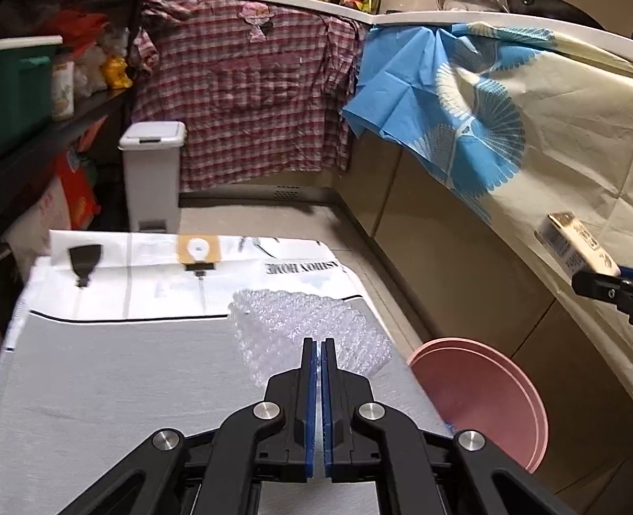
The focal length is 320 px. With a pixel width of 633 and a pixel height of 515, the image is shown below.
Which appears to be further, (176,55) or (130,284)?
(176,55)

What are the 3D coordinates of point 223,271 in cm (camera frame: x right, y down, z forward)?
(-12.3, 1.8, 41.2)

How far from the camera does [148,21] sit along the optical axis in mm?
707

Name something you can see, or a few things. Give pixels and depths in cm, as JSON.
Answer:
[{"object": "grey pedal bin", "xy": [152, 177], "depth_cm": 84.7}, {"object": "pack", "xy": [576, 245], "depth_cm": 17.8}, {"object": "grey table", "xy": [111, 397], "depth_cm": 23.5}]

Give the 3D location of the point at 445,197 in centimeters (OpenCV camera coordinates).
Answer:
(30.7, -14.5, 71.8)

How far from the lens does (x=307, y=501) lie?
0.677ft

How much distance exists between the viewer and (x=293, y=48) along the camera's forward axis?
36.64 inches

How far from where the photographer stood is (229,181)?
3.791 feet

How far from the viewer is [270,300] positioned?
15.8 cm

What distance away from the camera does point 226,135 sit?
1.046 meters

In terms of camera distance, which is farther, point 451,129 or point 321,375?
point 451,129

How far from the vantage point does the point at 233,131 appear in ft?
3.439

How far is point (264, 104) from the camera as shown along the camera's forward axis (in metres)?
1.022

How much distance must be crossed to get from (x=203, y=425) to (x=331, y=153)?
3.539 feet

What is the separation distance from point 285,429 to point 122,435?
236 millimetres

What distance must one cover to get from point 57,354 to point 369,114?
85.8cm

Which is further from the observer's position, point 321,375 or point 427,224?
point 427,224

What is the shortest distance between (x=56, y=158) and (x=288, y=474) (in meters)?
0.777
